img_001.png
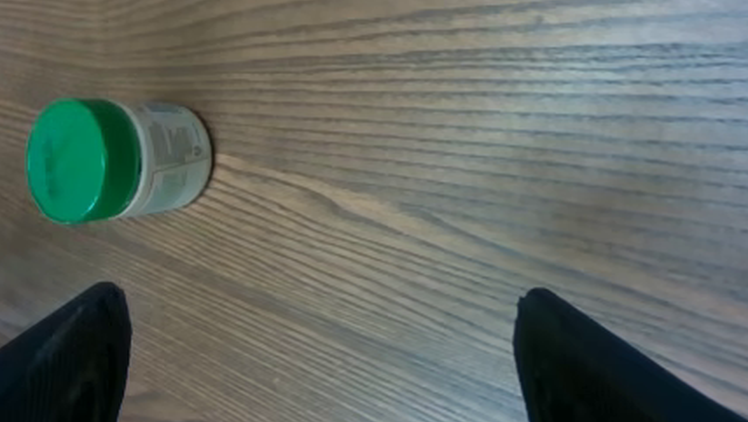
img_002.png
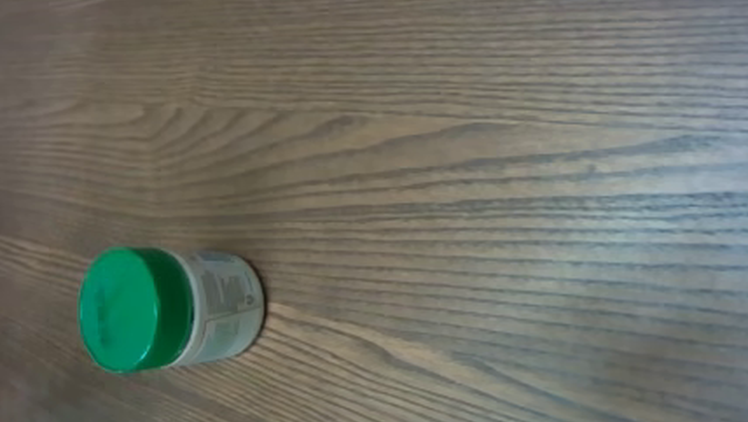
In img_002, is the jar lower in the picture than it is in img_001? Yes
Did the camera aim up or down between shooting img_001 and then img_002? Up
